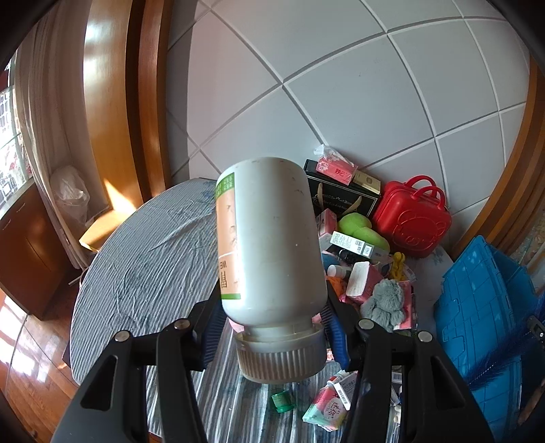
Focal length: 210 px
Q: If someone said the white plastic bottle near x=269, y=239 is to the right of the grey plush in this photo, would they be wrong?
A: Yes.
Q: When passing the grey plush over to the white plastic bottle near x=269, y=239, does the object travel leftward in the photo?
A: Yes.
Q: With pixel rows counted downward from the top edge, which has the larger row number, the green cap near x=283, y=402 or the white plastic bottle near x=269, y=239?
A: The green cap.
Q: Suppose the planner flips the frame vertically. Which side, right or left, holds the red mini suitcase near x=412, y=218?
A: Right.
